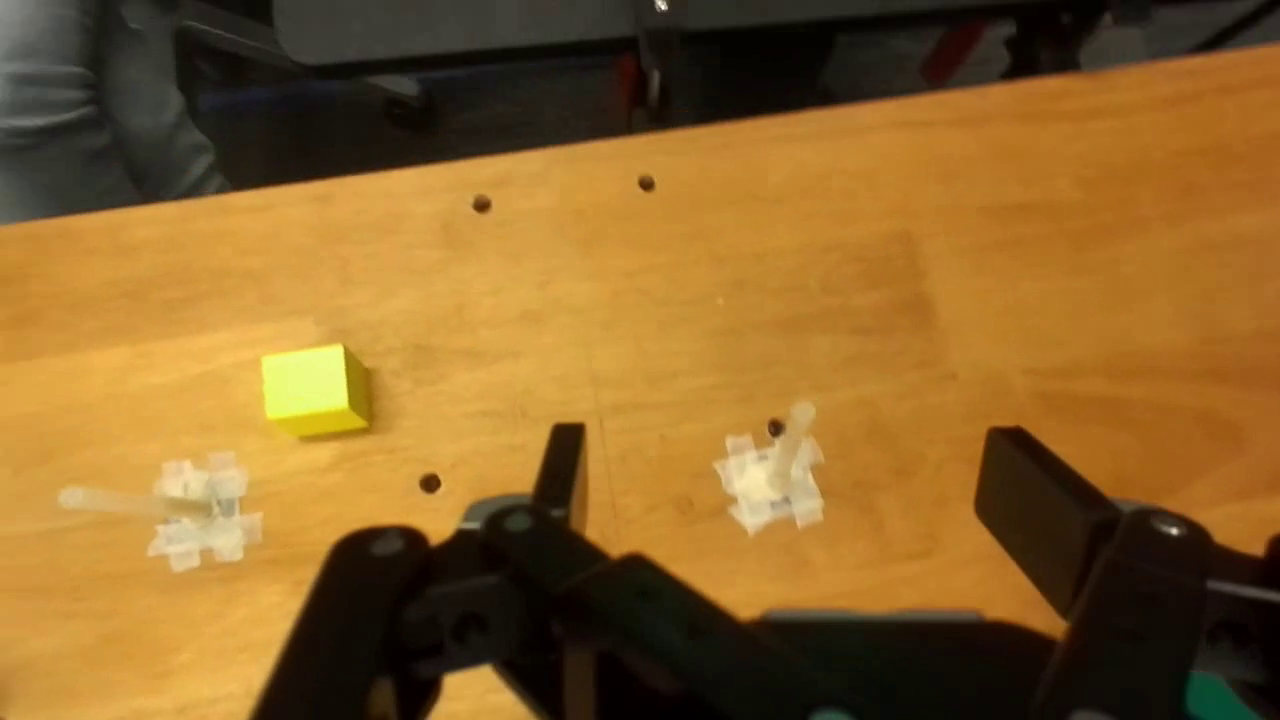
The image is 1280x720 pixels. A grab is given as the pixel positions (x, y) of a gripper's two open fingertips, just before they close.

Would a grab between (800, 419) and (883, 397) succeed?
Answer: No

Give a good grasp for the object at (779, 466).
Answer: [[747, 441], [830, 438]]

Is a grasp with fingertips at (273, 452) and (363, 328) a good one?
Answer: Yes

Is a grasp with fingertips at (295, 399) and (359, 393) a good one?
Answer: No

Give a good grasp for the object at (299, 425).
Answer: [[262, 405], [391, 386]]

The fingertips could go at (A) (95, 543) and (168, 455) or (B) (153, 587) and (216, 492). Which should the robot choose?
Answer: A

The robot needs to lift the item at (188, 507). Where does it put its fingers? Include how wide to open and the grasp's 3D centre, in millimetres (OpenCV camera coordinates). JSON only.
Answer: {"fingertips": [[102, 474], [140, 540]], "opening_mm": 28, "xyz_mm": [-186, 51, 262]}

